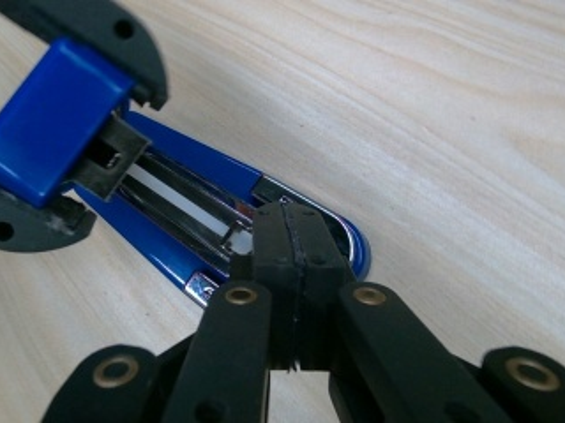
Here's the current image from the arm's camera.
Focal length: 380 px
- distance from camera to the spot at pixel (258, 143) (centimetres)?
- I'd estimate 17.1 centimeters.
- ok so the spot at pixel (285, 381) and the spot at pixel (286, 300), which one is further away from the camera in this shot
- The spot at pixel (285, 381), by depth.
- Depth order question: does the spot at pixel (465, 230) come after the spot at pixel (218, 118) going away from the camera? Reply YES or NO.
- NO
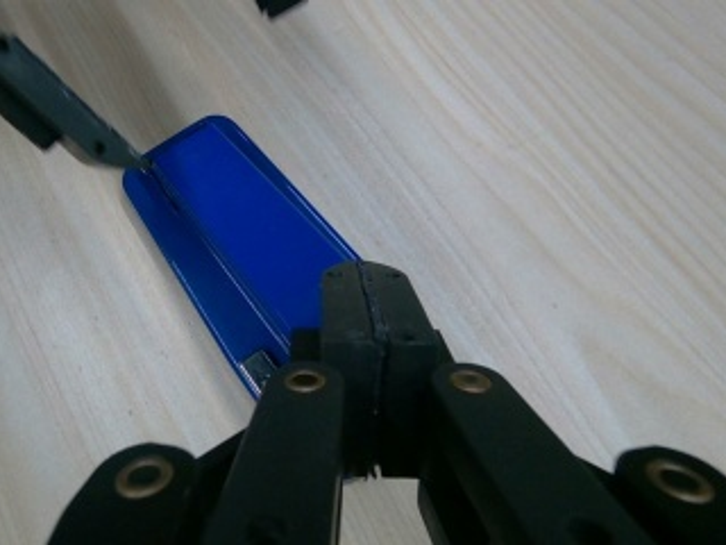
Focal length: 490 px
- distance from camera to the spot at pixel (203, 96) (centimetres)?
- I'd estimate 19.5 centimeters.
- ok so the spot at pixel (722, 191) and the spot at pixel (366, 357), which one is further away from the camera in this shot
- The spot at pixel (722, 191), by depth.
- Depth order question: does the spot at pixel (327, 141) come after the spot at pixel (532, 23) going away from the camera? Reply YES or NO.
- NO
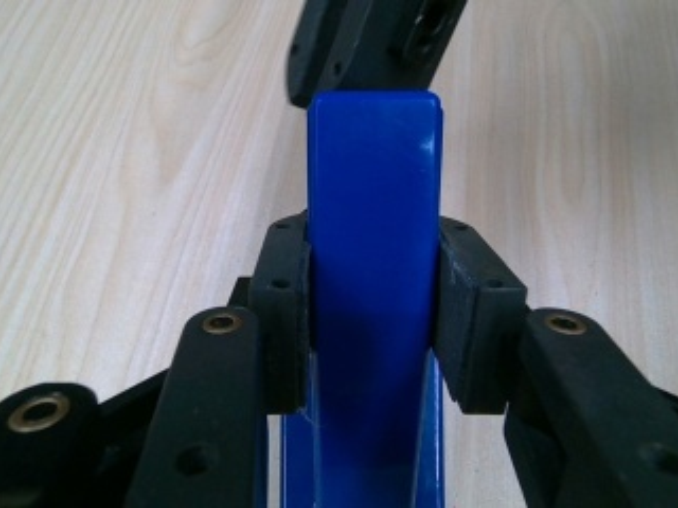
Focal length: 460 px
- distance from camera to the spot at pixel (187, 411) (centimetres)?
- I'd estimate 5.2 centimeters.
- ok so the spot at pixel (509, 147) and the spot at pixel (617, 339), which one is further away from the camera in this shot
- The spot at pixel (509, 147), by depth.
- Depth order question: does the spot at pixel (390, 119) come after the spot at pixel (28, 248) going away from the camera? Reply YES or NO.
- NO
